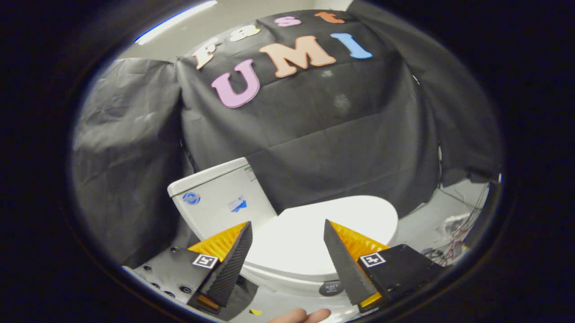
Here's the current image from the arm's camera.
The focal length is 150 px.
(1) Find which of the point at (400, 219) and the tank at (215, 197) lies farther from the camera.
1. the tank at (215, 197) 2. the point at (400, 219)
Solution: 2
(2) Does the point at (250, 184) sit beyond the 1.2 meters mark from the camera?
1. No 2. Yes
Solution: 1
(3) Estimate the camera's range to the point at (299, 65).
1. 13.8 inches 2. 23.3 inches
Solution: 2
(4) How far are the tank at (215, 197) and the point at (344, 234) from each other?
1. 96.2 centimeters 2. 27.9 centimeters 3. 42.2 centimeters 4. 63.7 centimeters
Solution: 3
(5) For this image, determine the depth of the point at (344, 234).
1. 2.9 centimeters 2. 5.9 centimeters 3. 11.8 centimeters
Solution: 3
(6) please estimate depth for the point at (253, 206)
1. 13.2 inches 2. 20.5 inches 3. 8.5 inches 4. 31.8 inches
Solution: 2
